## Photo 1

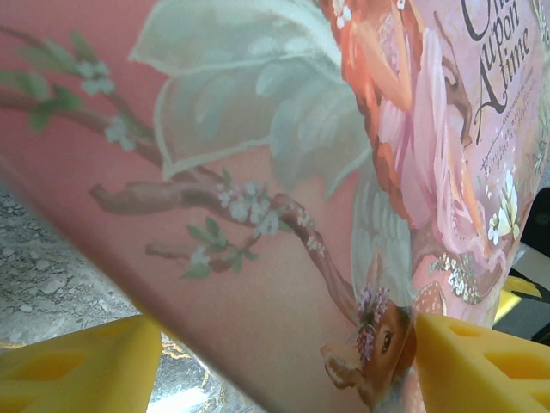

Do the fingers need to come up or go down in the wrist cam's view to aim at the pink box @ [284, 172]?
up
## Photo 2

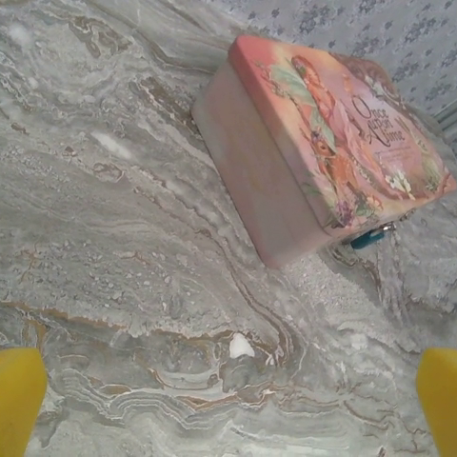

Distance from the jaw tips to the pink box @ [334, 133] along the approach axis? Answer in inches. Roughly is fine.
10 in
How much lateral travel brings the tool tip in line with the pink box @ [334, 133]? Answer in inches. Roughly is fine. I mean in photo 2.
3 in to the right
